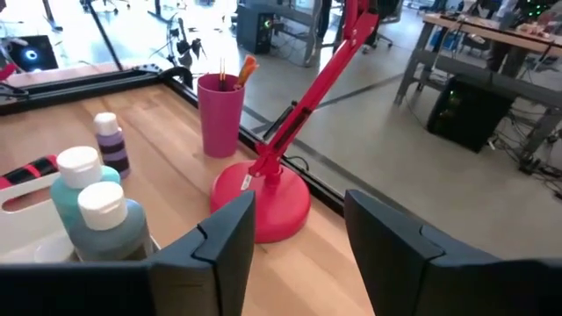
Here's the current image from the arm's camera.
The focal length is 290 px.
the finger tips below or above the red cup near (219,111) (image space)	below
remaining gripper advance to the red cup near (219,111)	350 mm
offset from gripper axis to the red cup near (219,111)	left: 105 mm; down: 38 mm
